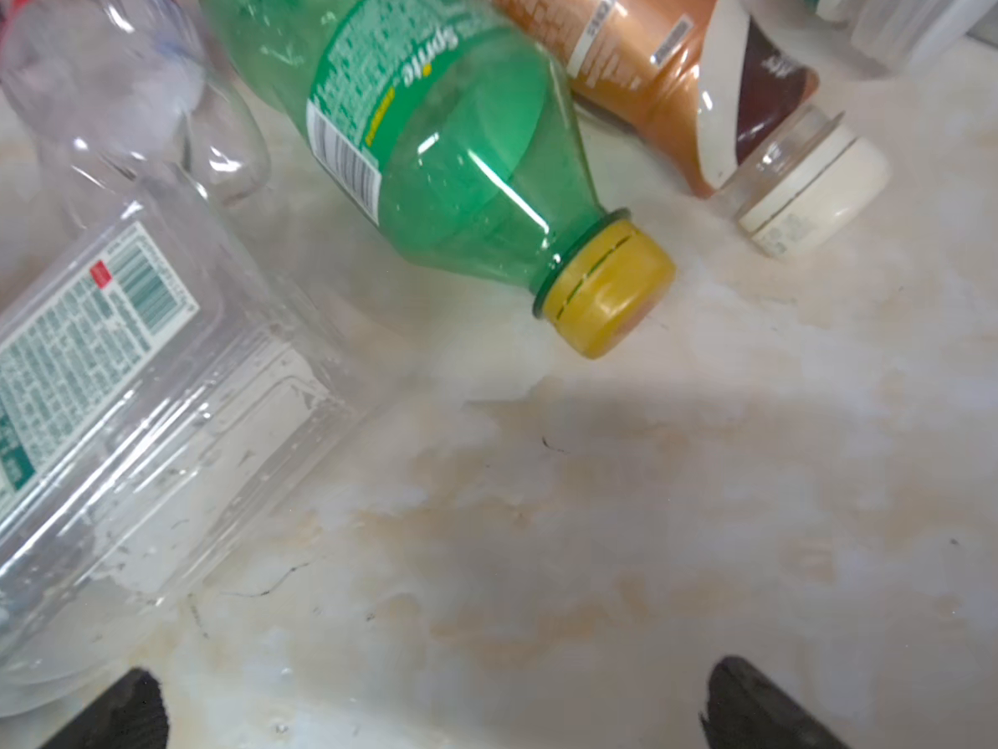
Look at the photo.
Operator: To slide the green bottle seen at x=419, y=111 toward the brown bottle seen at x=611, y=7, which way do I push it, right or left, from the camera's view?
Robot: right
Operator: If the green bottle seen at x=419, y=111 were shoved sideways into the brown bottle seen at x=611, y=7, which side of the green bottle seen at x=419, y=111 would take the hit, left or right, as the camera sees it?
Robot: right
